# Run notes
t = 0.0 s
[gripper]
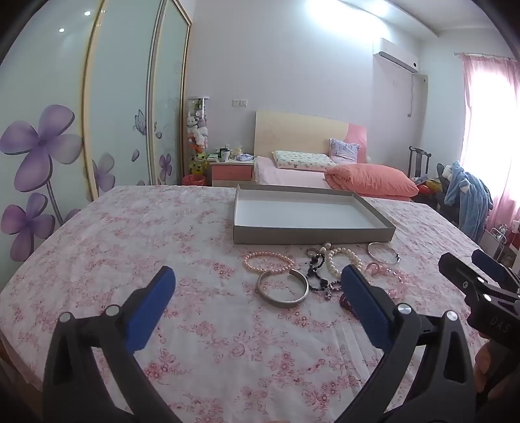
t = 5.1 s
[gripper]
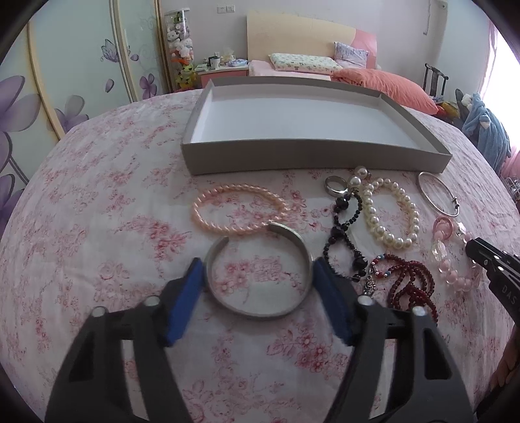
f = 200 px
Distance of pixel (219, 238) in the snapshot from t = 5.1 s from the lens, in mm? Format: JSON {"value_mm": 135}
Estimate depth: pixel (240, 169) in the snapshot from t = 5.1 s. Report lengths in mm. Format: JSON {"value_mm": 174}
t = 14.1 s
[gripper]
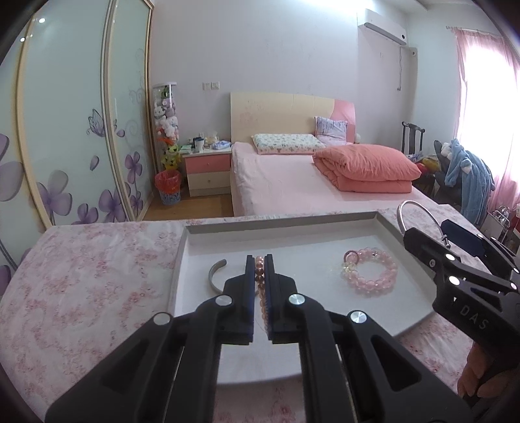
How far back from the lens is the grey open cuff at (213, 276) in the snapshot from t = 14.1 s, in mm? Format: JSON {"value_mm": 234}
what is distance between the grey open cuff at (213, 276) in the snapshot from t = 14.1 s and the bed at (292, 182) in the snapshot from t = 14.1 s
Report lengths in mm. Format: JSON {"value_mm": 1077}
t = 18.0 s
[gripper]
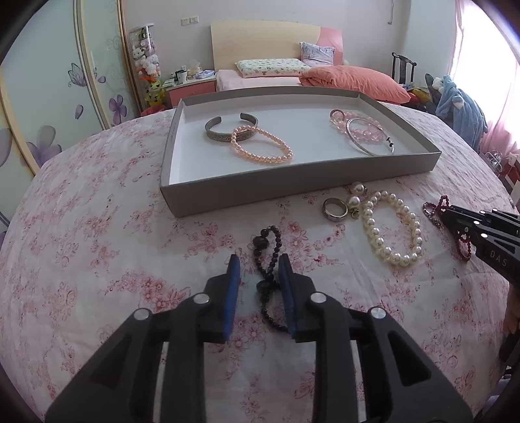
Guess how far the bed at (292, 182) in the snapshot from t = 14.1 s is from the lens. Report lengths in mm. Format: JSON {"value_mm": 1242}
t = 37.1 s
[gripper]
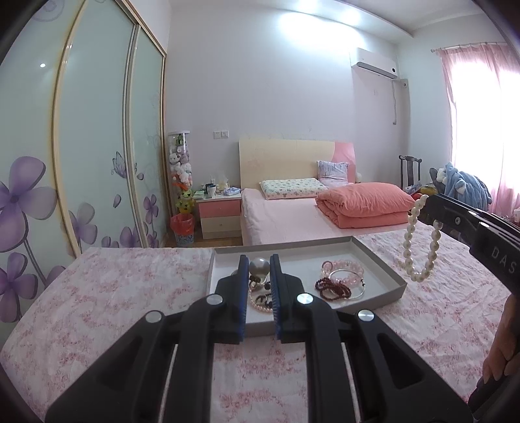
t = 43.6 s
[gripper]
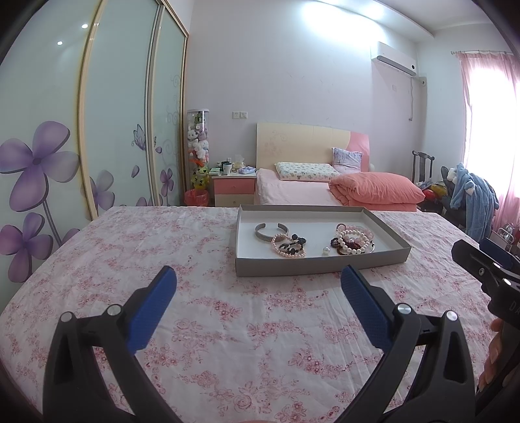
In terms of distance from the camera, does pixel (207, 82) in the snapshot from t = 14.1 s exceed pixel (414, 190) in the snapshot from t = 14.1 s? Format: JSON {"value": true}
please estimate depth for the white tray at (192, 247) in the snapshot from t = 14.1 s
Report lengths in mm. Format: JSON {"value_mm": 270}
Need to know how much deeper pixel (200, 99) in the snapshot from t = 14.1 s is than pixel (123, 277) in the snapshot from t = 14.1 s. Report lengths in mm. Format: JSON {"value_mm": 1568}
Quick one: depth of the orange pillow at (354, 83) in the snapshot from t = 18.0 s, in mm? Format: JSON {"value_mm": 927}
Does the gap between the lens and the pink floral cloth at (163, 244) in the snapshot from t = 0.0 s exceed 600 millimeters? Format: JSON {"value": false}
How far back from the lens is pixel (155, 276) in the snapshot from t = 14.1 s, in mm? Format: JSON {"value_mm": 228}
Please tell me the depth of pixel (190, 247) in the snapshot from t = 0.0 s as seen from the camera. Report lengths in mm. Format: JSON {"value_mm": 310}
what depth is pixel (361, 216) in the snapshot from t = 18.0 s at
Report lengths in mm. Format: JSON {"value_mm": 153}
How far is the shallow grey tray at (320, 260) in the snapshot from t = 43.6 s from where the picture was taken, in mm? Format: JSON {"value_mm": 281}
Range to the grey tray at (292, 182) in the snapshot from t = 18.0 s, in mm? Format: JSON {"value_mm": 153}
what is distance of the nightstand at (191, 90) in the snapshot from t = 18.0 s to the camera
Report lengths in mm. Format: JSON {"value_mm": 1513}
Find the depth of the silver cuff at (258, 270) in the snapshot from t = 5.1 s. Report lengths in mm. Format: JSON {"value_mm": 123}
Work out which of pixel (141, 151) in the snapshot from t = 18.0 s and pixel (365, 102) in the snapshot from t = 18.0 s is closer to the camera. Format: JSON {"value": "pixel (141, 151) in the snapshot from t = 18.0 s"}
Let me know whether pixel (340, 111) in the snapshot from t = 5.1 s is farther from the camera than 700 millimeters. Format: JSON {"value": false}
